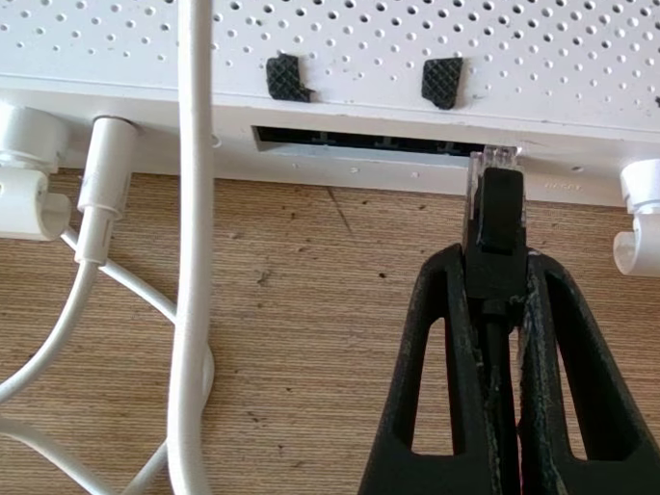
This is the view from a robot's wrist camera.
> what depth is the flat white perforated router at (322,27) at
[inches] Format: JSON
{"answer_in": 5.5}
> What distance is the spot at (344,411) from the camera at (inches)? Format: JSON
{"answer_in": 5.7}
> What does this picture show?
A black gripper holds a black plug with a clear tip up to the long port opening of a white device with a perforated top, which sits on a brown wood-look surface beside some white cables.
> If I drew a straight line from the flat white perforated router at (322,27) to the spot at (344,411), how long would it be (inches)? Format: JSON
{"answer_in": 3.4}
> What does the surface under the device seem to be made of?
It seems to be wood or a wood-look laminate.
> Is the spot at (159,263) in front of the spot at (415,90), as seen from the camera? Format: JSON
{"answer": false}
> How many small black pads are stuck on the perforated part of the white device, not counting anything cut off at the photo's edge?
There are two small black pads.
